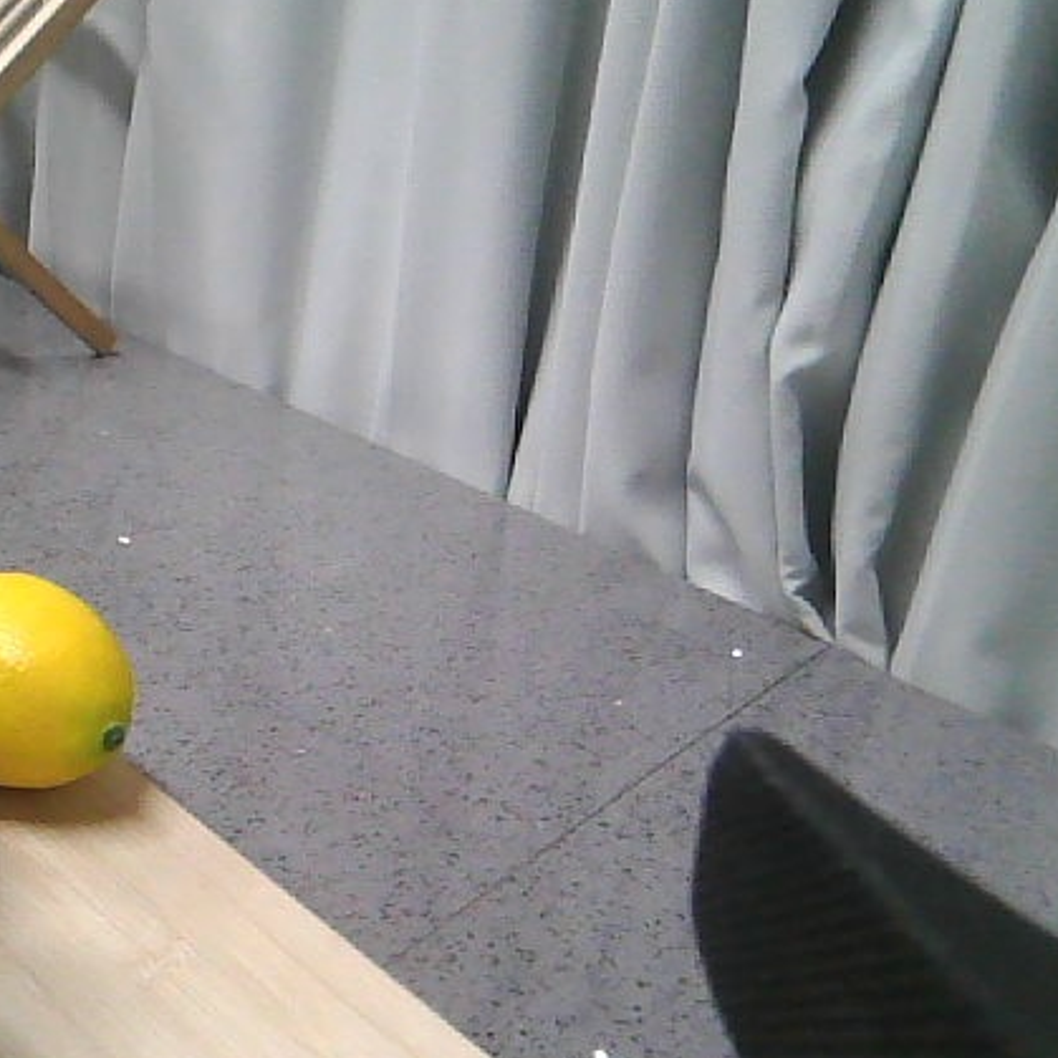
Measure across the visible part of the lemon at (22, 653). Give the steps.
True size ≈ 6.7 cm
Endpoints: (22, 574), (22, 786)
Size in the image = 786 - 574 = 212 px
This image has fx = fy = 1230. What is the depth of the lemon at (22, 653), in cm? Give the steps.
Depth = focal length · true size / size in the image = 1230 · 6.7 / 212 = 38.9 cm
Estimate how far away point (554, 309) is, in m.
0.692
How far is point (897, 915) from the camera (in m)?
0.083
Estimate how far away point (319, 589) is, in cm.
59.6
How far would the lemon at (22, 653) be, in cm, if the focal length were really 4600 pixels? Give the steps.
Depth = focal length · true size / size in the image = 4600 · 6.7 / 212 = 145.4 cm
